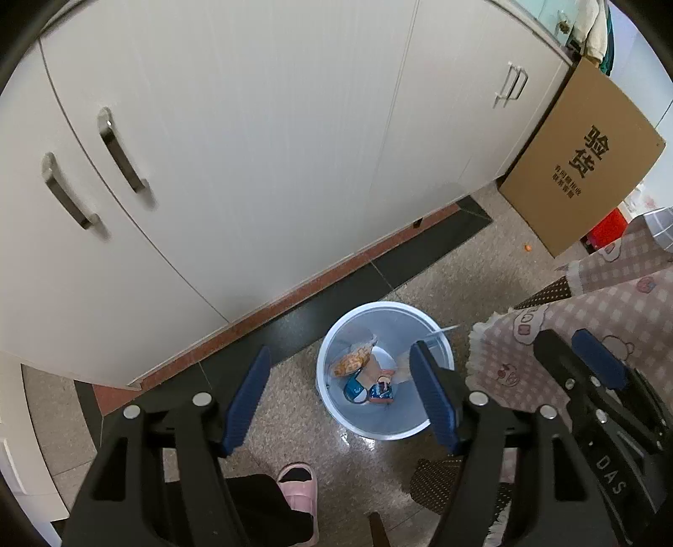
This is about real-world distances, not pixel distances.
Can you estimate how far the spot at pixel <248, 458> is from the spot at pixel <242, 393>? A rough figure will do. Spell it out. sixty-five centimetres
Depth of the spot at pixel <364, 274> from the viewer? A rough figure will do. Spell it out. seventy-eight centimetres
Is it more than 30 centimetres from the camera to the spot at pixel <287, 284>? Reply YES or NO. YES
